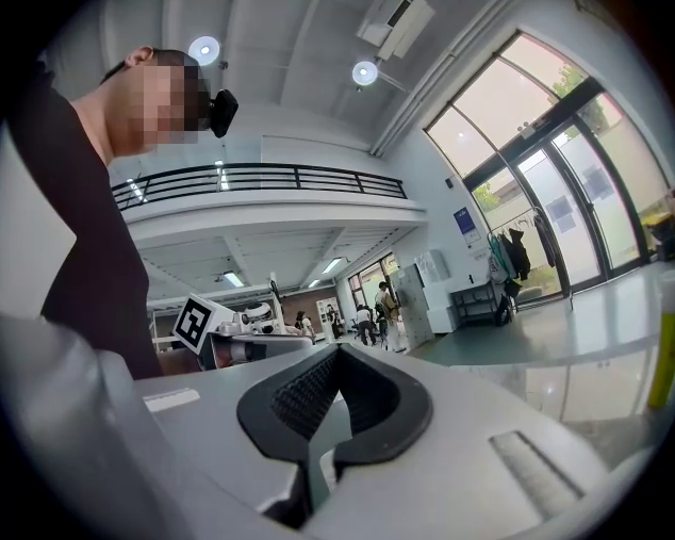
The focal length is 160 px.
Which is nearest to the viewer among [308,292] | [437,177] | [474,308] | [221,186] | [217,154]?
[221,186]

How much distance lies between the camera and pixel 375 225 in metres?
2.76

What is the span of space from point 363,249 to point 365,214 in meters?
2.27

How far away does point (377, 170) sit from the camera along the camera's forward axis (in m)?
3.57

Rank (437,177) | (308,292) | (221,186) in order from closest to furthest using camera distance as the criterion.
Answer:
(221,186) → (437,177) → (308,292)

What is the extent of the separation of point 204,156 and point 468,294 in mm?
7182

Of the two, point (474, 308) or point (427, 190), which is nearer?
point (474, 308)

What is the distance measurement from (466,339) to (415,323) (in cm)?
134.4

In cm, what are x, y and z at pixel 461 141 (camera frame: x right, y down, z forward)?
(254.8, -264.1, 223.9)

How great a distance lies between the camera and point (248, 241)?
2.67 m

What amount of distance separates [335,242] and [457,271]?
2513mm

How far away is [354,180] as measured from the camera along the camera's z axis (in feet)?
9.95

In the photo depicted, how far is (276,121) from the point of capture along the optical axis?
2.73 m

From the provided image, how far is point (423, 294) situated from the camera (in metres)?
3.11

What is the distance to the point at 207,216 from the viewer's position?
1624 millimetres

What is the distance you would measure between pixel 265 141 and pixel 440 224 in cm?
408.2

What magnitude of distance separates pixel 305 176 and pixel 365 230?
1771 millimetres

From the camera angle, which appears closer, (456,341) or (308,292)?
(456,341)

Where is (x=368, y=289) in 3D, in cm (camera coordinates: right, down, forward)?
(107.7, 66.1, 543.9)

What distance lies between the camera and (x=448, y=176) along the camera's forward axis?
8.320 ft

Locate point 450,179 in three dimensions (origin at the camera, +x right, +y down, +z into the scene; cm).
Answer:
(222.8, -177.3, 250.8)

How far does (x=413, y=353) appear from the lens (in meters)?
2.59

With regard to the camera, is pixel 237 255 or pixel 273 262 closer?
pixel 237 255
